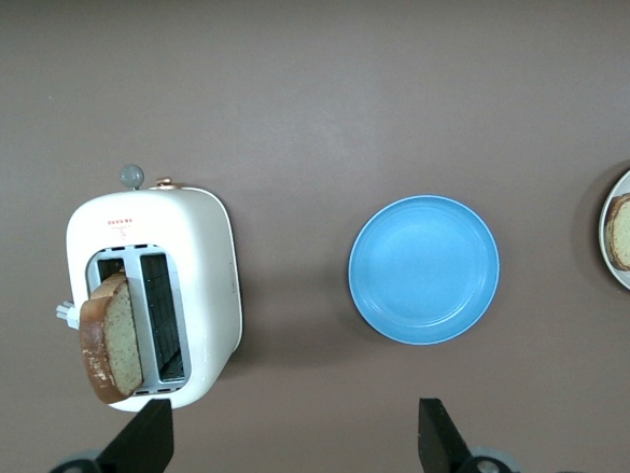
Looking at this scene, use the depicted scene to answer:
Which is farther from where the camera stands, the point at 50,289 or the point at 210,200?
the point at 50,289

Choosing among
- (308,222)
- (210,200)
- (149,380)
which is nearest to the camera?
(149,380)

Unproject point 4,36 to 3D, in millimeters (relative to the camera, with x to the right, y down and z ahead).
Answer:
(-387, -250, 534)

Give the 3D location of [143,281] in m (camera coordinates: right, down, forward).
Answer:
(-0.166, 0.044, 0.407)

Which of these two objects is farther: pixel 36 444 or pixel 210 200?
pixel 36 444

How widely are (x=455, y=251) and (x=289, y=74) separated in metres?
0.317

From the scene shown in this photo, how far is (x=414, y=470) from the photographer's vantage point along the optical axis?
0.593 meters

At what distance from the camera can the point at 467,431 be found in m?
0.587

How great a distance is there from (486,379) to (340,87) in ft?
1.472

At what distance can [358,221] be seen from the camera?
0.558 metres

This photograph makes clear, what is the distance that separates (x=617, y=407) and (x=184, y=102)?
0.739 m

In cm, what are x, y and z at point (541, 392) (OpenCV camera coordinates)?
(32.5, 22.4, 58.2)

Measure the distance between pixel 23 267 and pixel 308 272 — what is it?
1.262 ft

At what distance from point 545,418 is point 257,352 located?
0.426 metres

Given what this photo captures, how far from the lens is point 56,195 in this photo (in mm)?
554

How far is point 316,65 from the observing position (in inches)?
21.18

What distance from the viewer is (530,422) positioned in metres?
0.586

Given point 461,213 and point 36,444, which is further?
point 36,444

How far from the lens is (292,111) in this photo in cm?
54.4

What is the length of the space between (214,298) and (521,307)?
0.416 metres

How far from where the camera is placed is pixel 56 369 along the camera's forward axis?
1.898ft

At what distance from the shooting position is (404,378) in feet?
1.901

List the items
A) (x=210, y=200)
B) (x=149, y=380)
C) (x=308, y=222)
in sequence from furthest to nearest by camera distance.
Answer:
(x=308, y=222)
(x=210, y=200)
(x=149, y=380)
